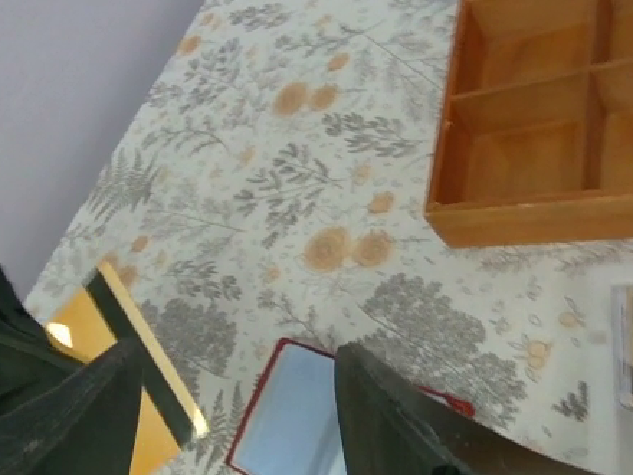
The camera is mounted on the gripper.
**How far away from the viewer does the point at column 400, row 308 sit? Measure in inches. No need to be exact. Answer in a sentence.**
The distance from the camera to the point at column 400, row 308 is 17 in.

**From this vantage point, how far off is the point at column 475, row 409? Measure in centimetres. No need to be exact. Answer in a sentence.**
Looking through the camera, the point at column 475, row 409 is about 38 cm away.

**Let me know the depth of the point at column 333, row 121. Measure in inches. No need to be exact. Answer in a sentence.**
From the viewpoint of this photo, the point at column 333, row 121 is 22 in away.

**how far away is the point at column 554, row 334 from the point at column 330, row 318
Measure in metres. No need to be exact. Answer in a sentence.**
In the real scene, the point at column 330, row 318 and the point at column 554, row 334 are separated by 0.15 m, point to point.

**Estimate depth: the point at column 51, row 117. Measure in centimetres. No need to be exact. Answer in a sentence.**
The point at column 51, row 117 appears at a camera distance of 72 cm.

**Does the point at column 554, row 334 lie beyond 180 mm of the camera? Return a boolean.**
True

